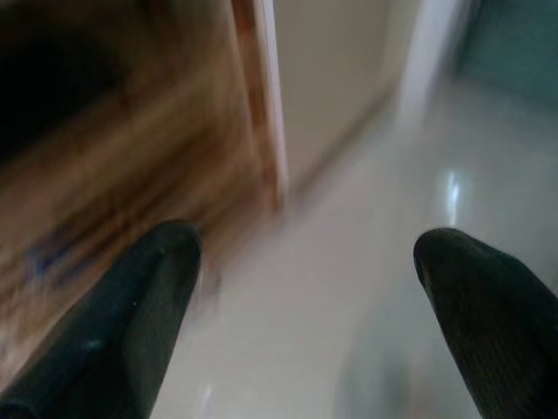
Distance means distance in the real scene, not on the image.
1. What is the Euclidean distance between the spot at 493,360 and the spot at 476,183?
86.4 centimetres
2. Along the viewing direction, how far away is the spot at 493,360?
6.9 centimetres
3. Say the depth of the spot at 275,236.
82.7 centimetres
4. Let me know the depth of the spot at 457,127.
87.6 centimetres
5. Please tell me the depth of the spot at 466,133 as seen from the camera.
86.5 centimetres
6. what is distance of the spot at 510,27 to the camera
93.2 centimetres
